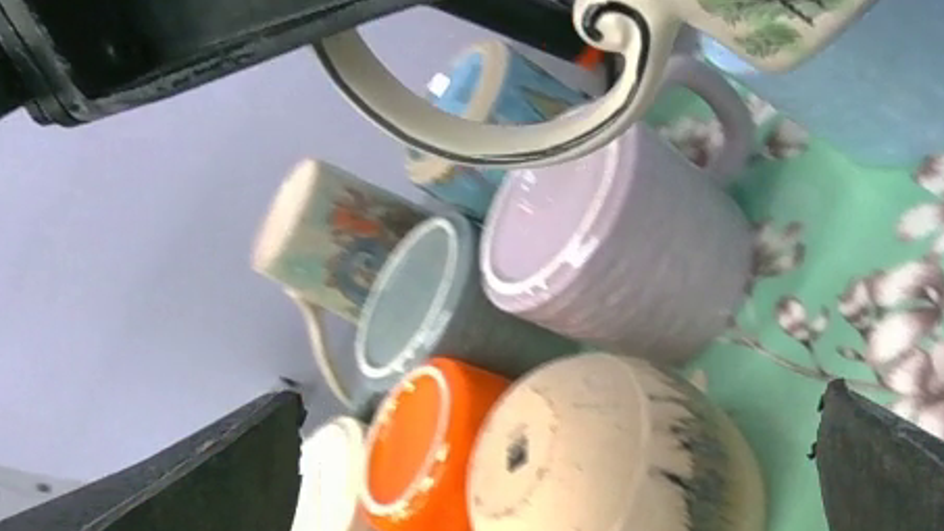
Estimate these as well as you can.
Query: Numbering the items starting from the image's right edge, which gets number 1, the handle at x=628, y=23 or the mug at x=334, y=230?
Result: The handle
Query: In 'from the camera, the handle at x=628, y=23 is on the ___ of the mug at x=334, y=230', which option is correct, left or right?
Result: Right
